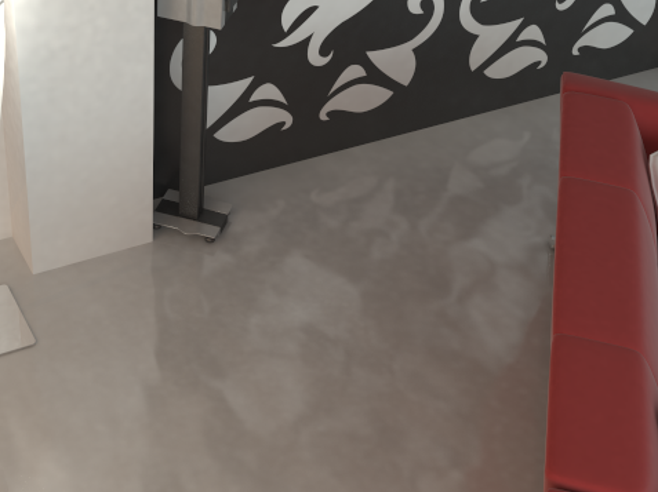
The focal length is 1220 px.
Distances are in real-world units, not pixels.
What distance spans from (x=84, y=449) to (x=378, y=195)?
1.46 meters

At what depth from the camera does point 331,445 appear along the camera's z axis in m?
3.34

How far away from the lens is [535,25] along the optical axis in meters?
4.53

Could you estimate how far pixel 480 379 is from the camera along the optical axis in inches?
141

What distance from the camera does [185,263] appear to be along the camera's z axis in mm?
3854

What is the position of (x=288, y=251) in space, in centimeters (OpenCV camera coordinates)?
(-13, 2, 395)

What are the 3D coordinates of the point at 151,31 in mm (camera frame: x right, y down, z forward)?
(-504, -609, 3420)

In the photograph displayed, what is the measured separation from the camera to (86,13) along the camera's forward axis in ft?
10.7

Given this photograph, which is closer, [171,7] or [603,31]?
[171,7]

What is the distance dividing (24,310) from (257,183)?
3.19ft

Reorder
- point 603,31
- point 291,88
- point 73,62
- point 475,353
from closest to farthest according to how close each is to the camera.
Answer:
point 73,62 → point 475,353 → point 291,88 → point 603,31

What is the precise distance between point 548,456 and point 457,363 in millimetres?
1218

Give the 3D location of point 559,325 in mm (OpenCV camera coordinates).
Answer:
(502, 173, 2709)

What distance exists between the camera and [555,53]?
4.68 meters

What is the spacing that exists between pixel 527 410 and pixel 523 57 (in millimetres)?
1608

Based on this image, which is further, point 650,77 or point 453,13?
point 650,77

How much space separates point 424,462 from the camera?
3.33 meters

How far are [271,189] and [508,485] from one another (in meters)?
1.39

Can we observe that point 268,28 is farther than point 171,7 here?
Yes

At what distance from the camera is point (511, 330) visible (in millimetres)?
3765

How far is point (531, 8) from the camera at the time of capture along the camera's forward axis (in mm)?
4466

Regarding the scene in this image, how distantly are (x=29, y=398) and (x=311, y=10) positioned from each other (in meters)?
1.53

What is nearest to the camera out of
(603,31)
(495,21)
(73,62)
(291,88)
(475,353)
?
(73,62)
